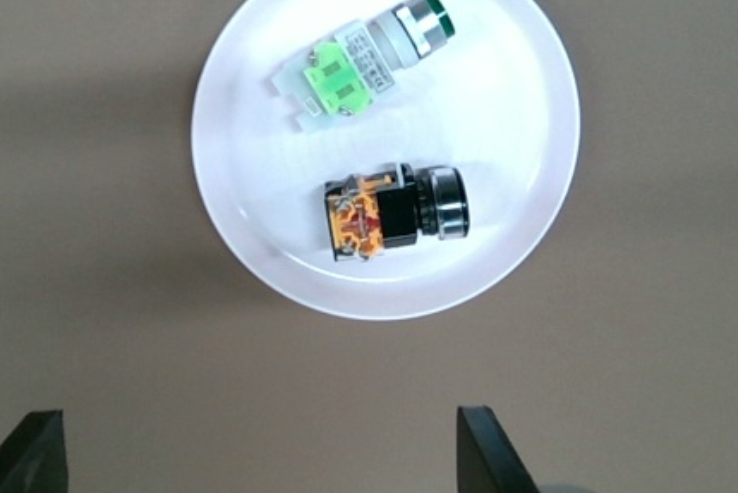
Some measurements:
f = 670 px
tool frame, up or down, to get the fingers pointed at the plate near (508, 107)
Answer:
up
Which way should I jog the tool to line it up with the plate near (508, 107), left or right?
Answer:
right
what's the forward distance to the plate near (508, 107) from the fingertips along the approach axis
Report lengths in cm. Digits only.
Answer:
17.2
